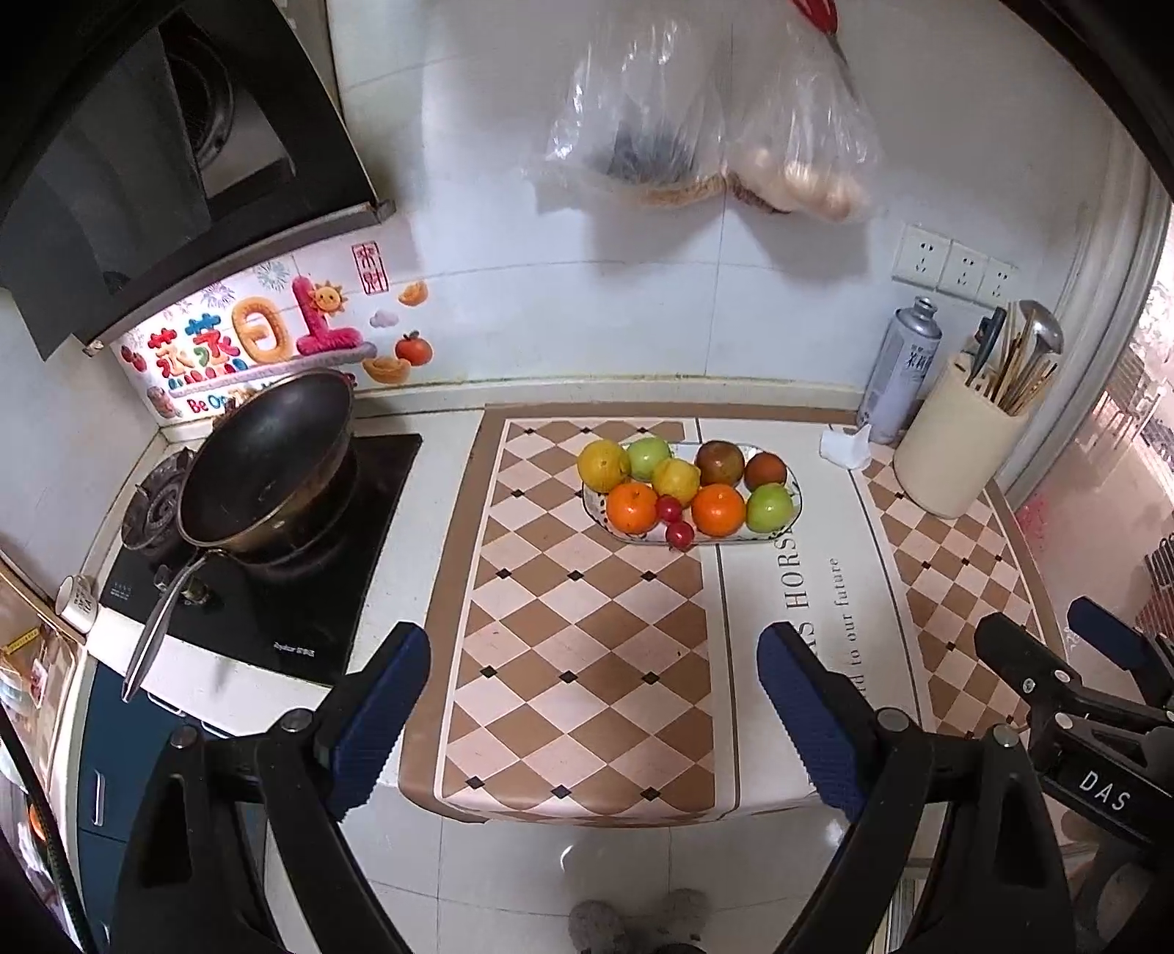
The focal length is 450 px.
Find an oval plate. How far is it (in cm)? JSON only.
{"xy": [593, 501], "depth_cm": 54.4}
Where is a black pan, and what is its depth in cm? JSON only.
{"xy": [254, 494], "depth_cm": 52.4}
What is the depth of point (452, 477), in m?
0.61
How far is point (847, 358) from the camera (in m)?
0.60
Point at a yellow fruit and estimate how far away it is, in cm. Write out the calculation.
Position in the image: (605, 465)
Endpoints: (582, 480), (624, 450)
Apparent span = √((624 − 582)² + (480 − 450)²) = 52 px
Real span ≈ 6.0 cm
Depth = focal length × real span / apparent span = 450 × 6.0 / 52 = 51.9 cm
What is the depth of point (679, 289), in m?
0.55
